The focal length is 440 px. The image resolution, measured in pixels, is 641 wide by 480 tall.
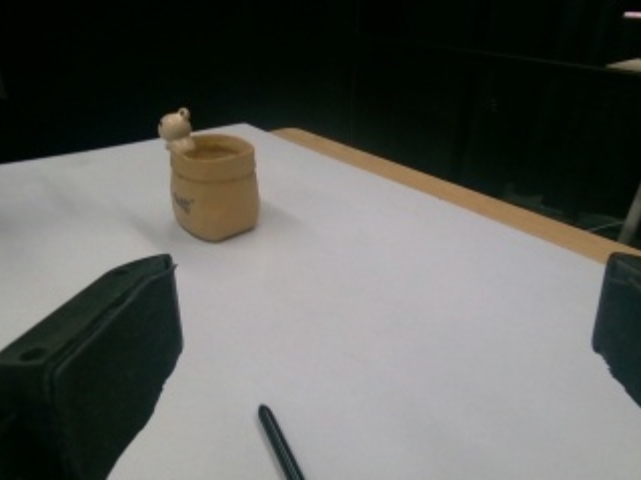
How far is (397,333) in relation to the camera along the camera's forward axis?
0.965 feet

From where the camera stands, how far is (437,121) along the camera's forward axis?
1.542 metres

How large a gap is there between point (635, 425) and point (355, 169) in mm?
413

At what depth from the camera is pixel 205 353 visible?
0.903 feet

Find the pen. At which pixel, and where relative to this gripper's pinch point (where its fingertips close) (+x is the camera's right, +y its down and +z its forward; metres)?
[279, 447], offset (-0.035, 0.095, 0.102)

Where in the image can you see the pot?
(215,187)

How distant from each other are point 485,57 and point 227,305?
109.4 centimetres

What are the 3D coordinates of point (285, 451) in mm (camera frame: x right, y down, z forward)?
(-17, 102, 212)

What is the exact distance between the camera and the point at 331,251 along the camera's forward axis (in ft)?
1.269

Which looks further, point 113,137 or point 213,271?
point 113,137

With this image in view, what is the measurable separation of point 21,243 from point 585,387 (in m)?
0.445

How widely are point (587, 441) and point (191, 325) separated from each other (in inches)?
9.67

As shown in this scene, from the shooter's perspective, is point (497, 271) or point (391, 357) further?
point (497, 271)

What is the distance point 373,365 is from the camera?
26.8 cm

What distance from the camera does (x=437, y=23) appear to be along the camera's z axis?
1.482 m

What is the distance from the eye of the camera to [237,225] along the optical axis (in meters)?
0.401

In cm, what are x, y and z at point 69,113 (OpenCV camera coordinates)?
(-36.8, -18.7, 65.9)

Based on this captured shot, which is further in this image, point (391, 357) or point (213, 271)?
point (213, 271)

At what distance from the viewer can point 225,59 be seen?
817mm
